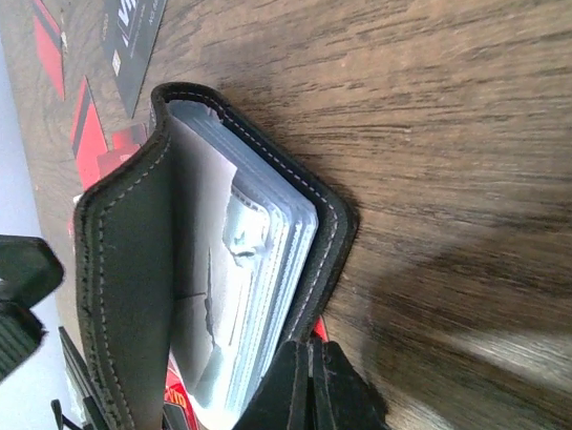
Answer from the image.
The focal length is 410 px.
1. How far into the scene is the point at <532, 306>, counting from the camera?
6.5 centimetres.
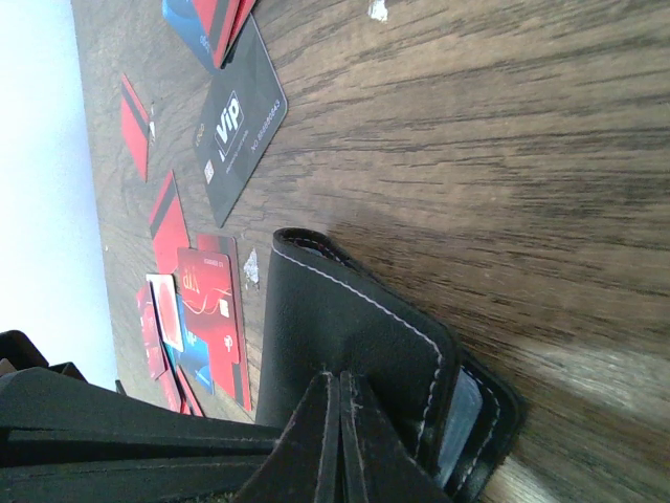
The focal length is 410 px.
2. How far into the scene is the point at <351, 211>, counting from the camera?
11.6 centimetres.
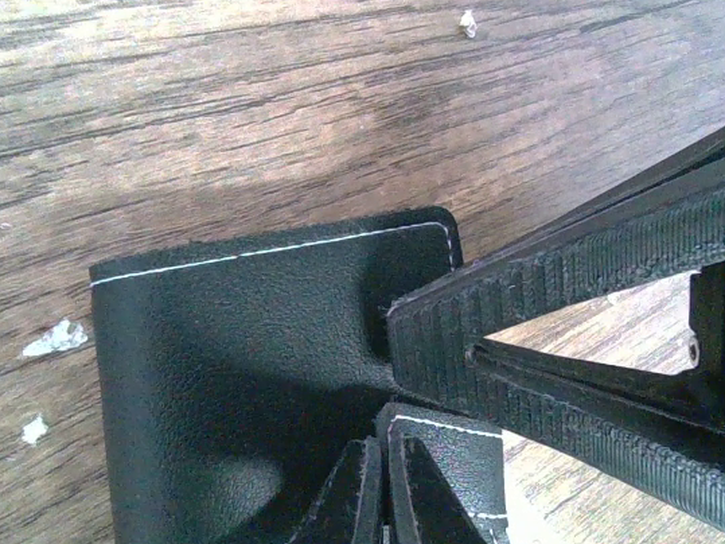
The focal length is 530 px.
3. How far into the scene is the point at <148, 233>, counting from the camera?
10.3 centimetres.
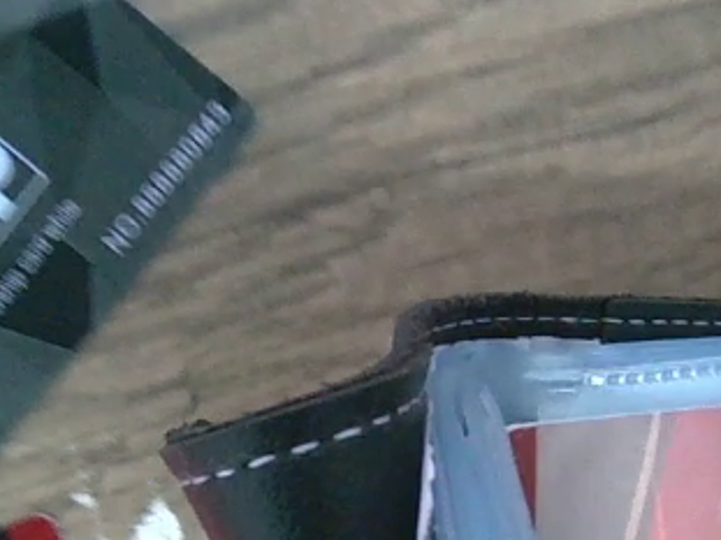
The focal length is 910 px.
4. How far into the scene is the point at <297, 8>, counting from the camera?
14.1 centimetres.
